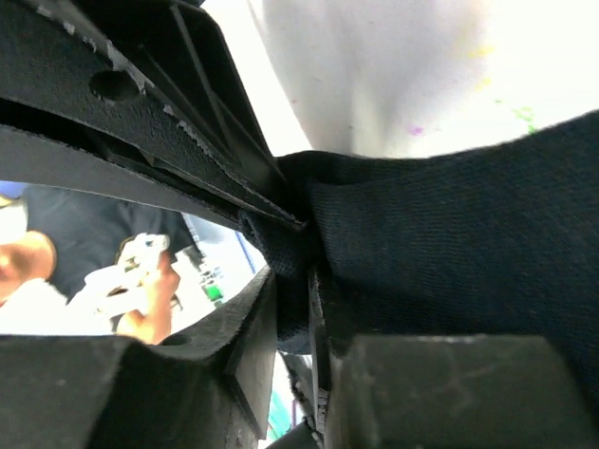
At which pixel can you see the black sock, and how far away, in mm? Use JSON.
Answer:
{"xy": [451, 245], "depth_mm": 91}

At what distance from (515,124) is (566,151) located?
0.010 m

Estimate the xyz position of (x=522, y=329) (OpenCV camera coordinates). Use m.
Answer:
(0.051, 0.024, 0.083)

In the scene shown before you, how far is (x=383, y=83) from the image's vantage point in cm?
9.7

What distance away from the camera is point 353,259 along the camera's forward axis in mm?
123

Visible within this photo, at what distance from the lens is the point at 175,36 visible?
0.351 ft

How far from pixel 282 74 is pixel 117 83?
0.077m

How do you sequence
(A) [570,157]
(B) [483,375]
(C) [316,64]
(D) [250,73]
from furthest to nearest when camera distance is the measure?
(D) [250,73], (C) [316,64], (A) [570,157], (B) [483,375]

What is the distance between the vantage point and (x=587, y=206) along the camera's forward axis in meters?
0.063

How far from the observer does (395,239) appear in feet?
0.352

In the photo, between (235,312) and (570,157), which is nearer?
(570,157)

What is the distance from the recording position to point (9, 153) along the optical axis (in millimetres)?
84

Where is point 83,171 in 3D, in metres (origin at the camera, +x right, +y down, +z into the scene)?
(-0.055, -0.013, 0.095)

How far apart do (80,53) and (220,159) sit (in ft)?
0.143

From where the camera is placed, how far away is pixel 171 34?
107mm

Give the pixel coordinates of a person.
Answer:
(25, 272)

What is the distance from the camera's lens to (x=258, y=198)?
0.391 feet

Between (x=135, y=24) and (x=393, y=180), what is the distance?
83 mm

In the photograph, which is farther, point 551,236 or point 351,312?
point 351,312
